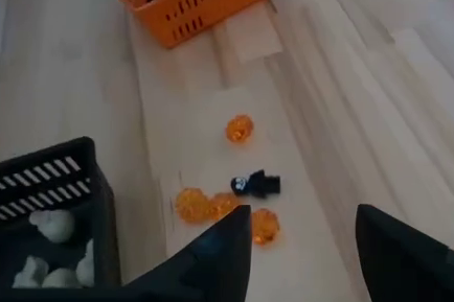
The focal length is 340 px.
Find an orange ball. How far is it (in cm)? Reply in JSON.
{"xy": [240, 126], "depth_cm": 26.1}
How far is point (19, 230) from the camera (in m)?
0.245
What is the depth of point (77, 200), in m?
0.249
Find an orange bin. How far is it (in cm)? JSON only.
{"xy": [205, 0], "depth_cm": 30.7}
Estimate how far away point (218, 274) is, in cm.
6.6
